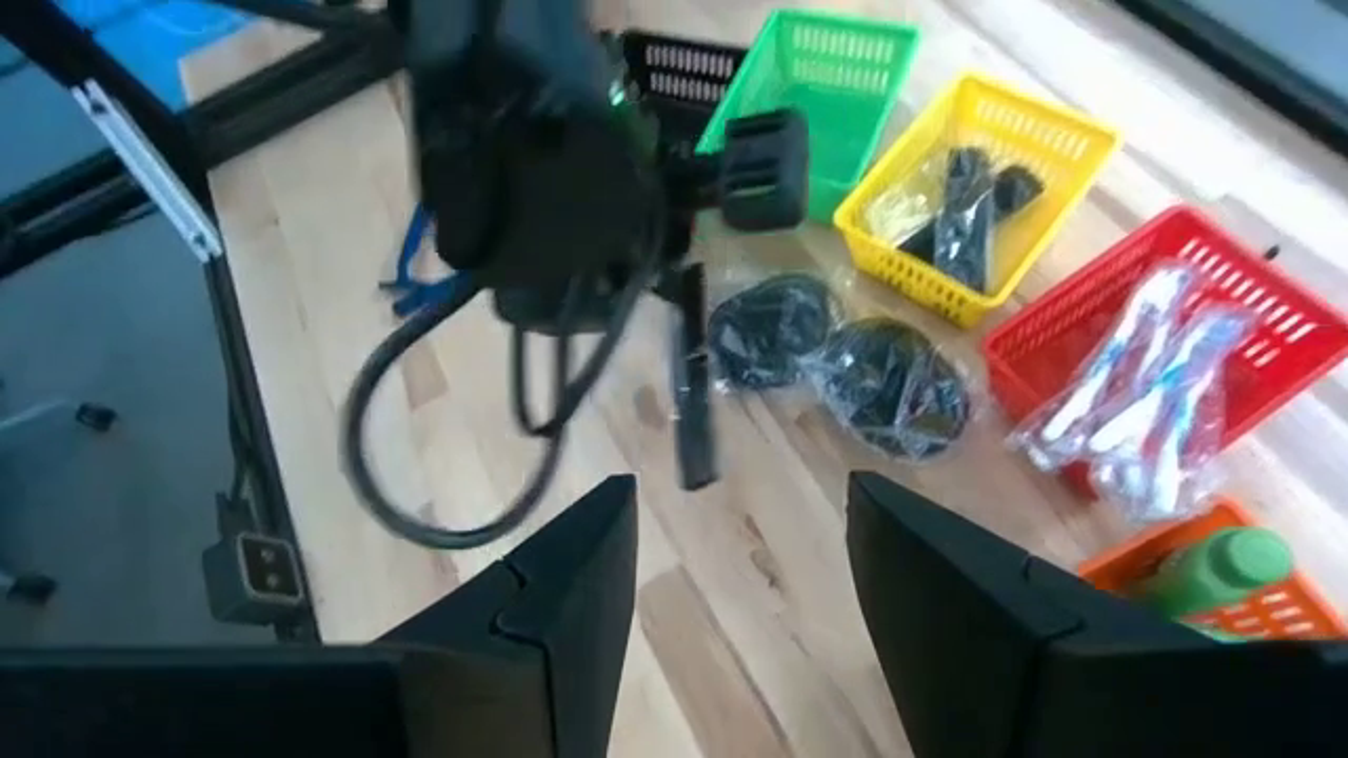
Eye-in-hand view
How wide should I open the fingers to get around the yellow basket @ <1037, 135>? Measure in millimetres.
119 mm
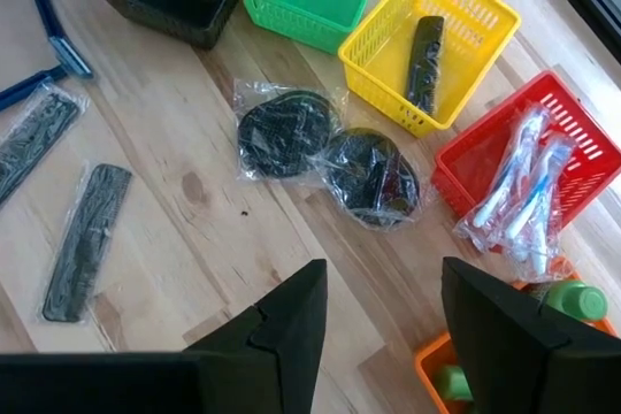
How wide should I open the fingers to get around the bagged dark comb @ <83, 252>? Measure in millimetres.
32 mm
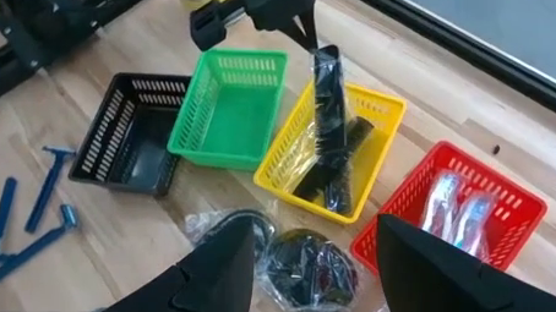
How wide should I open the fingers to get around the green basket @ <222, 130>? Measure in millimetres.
111 mm
